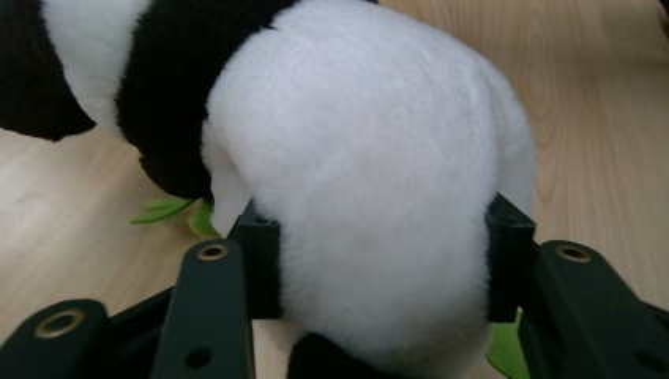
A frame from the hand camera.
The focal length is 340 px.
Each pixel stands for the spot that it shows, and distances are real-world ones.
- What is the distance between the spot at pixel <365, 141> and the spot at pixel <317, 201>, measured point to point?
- 0.7 in
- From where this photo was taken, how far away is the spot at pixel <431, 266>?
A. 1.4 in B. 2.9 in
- B
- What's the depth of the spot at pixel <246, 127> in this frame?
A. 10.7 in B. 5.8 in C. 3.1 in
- C
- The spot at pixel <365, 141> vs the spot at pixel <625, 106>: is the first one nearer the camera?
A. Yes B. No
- A
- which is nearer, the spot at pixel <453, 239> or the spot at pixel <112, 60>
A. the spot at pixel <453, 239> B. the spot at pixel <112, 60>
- A
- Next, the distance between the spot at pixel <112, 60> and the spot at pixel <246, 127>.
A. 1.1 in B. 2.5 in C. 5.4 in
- B
